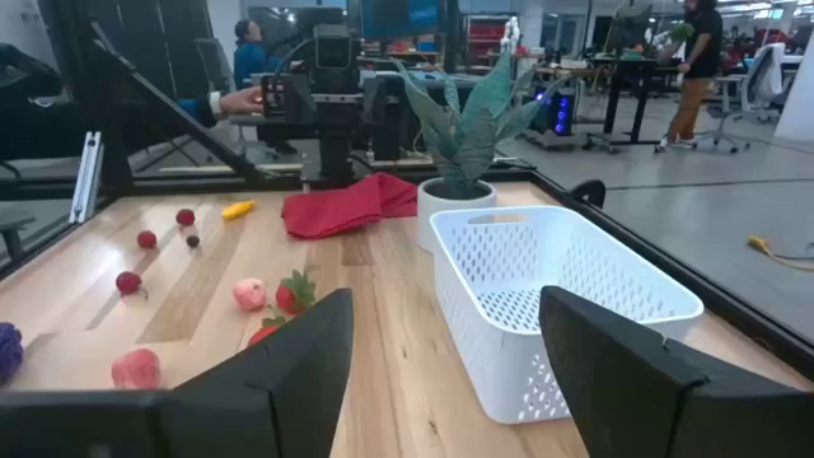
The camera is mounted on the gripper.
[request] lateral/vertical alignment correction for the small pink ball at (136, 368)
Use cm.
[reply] left by 20.6, down by 14.0
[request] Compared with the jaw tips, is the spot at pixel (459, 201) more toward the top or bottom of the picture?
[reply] top
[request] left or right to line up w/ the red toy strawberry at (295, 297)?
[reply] left
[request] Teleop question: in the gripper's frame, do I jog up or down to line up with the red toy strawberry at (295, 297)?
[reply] down
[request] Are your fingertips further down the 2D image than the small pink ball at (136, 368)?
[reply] no
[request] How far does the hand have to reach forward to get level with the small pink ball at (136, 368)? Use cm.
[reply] 14.4
